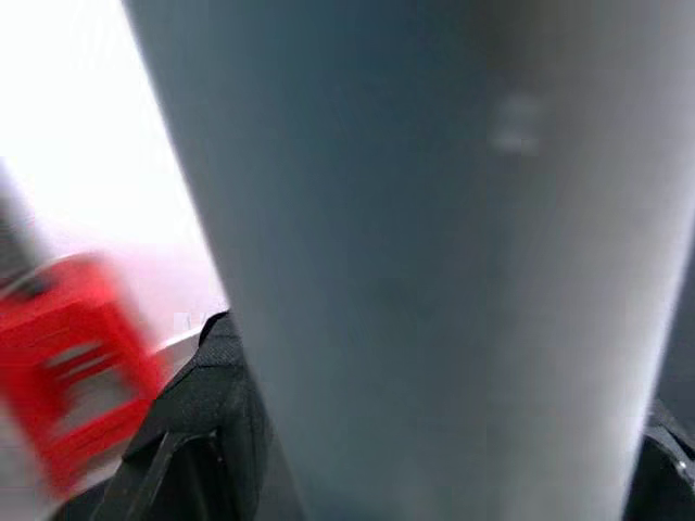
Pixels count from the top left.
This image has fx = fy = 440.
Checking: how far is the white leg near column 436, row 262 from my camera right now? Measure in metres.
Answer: 0.048 metres
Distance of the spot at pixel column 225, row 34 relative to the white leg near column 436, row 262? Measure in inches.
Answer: 1.3 inches
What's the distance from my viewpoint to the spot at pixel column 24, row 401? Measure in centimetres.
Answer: 84.6 centimetres
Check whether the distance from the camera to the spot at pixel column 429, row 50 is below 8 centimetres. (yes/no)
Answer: Yes
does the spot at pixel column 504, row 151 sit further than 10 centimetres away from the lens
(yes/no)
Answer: No
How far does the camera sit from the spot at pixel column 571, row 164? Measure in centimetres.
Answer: 4.7 centimetres
